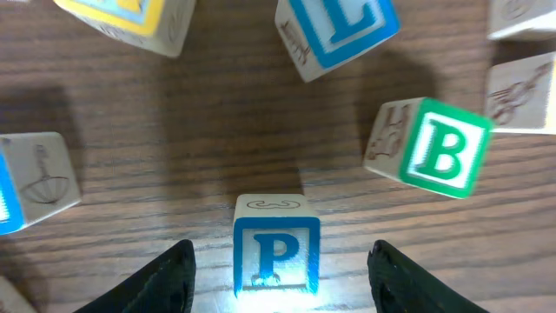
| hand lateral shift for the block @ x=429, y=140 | 2 in to the right |
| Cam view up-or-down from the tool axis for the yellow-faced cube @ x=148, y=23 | up |
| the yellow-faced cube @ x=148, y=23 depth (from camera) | 3 in |
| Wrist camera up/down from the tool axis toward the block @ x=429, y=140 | up |
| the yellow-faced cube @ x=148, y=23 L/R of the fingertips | left |
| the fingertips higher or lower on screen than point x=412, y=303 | higher |
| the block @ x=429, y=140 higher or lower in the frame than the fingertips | higher |
